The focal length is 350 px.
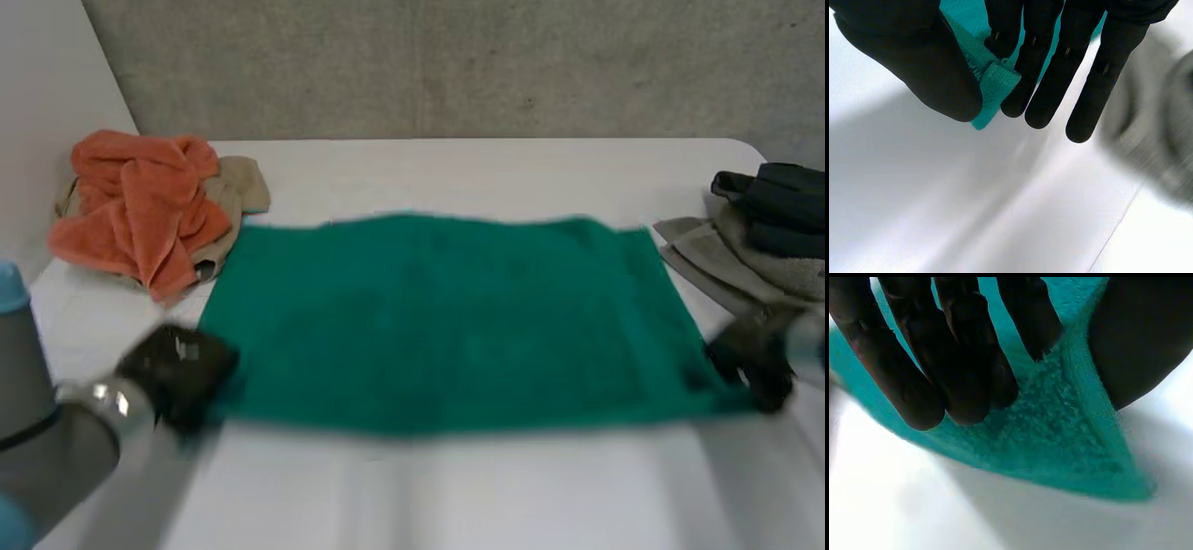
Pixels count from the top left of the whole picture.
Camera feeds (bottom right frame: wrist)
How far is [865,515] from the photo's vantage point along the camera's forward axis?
0.225 meters

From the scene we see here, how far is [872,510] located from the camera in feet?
0.740

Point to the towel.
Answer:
(1067,426)

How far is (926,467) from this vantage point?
23.0 cm

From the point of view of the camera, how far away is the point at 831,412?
28.8cm

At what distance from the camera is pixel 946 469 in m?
0.224
